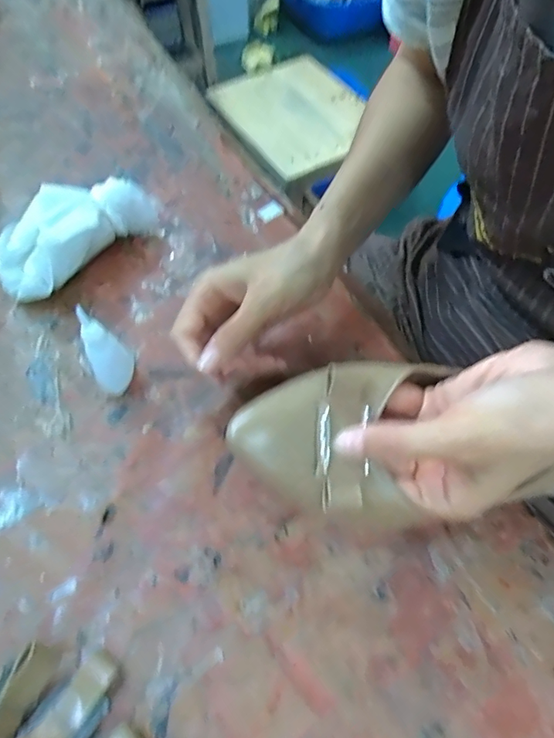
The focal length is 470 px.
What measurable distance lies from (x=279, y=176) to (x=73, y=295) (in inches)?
19.92

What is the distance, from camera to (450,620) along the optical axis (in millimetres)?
270

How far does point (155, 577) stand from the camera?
282mm

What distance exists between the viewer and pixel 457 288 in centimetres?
40.2

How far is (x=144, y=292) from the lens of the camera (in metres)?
0.404

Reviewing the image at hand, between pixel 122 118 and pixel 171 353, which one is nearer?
pixel 171 353

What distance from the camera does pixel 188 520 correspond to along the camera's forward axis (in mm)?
300

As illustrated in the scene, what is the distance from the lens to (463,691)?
253 millimetres

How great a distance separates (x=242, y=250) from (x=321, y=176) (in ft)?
1.496

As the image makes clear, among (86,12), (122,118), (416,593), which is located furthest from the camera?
(86,12)

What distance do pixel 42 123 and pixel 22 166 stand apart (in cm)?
9.3

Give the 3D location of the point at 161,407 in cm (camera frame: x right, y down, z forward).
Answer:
(-8.6, 2.9, 34.6)

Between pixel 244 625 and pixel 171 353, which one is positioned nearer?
pixel 244 625

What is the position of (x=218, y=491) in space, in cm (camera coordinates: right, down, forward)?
(-4.0, 8.2, 31.0)

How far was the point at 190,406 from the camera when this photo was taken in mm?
343

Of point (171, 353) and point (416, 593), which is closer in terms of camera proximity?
point (416, 593)

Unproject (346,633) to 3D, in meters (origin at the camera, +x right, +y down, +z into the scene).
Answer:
(0.040, 0.152, 0.267)

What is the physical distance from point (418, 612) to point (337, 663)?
0.181ft

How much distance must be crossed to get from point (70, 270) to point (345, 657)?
34.3 cm

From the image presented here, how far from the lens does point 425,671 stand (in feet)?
0.839

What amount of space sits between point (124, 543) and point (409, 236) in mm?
404

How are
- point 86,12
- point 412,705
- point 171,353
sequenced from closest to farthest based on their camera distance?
point 412,705 < point 171,353 < point 86,12

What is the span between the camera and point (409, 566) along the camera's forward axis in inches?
11.18
